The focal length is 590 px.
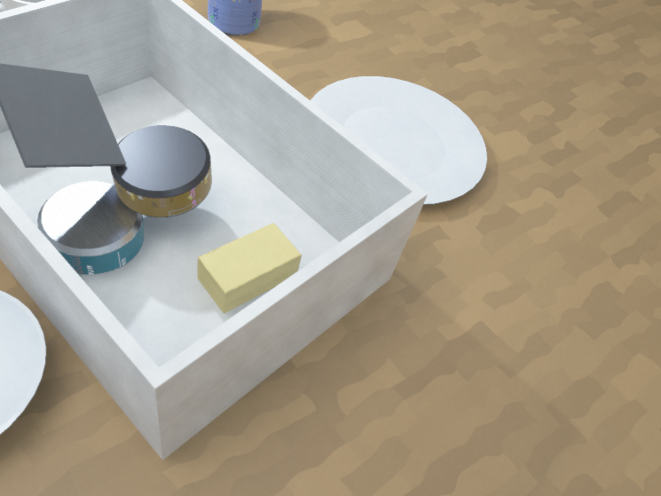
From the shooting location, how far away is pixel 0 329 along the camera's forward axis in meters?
0.456

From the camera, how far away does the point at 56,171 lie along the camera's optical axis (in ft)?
1.888

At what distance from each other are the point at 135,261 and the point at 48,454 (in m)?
0.176

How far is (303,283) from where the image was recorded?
40.5cm

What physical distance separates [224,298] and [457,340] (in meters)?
0.214

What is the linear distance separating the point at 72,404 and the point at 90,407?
0.013m

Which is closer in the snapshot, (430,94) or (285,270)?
(285,270)

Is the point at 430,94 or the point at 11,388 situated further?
the point at 430,94

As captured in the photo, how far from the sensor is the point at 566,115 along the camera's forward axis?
79.9cm

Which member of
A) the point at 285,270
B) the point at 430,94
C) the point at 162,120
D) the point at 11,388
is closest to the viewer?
the point at 11,388

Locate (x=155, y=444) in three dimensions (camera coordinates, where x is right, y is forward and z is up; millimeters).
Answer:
(-124, 419, -139)

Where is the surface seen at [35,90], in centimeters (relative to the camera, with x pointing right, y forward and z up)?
(-23.0, 46.1, 12.3)

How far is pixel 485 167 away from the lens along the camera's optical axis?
70.2 cm

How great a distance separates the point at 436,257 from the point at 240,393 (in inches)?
9.73

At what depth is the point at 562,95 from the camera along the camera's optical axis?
82.9cm

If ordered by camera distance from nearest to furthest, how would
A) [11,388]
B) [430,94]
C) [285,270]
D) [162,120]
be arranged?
[11,388] < [285,270] < [162,120] < [430,94]

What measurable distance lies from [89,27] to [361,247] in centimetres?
37.2

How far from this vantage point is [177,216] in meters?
0.568

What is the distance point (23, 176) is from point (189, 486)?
338 mm

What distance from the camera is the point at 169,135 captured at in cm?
52.7

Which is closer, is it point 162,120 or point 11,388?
point 11,388

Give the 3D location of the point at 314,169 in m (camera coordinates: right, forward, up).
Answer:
(-0.015, 0.556, 0.073)

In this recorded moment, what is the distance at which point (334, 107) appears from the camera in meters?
0.703
